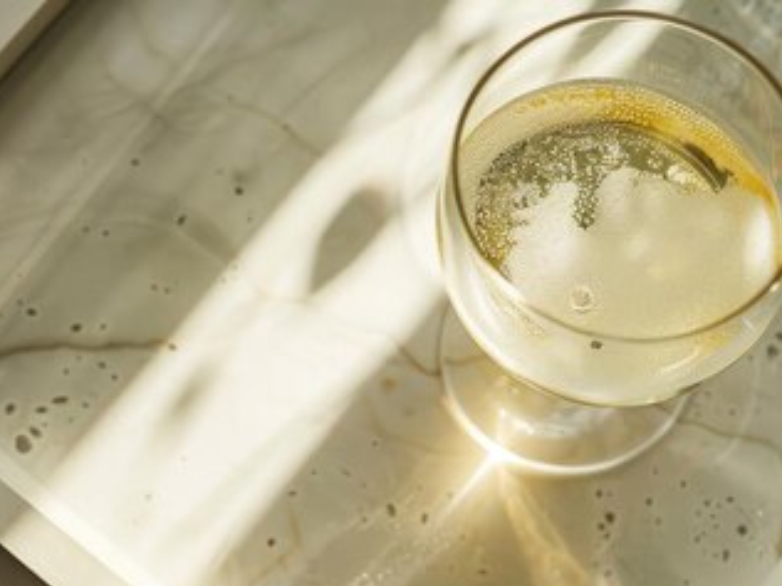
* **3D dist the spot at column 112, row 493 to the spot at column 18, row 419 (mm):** 31
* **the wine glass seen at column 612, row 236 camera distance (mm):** 552
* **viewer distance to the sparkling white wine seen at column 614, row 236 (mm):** 552
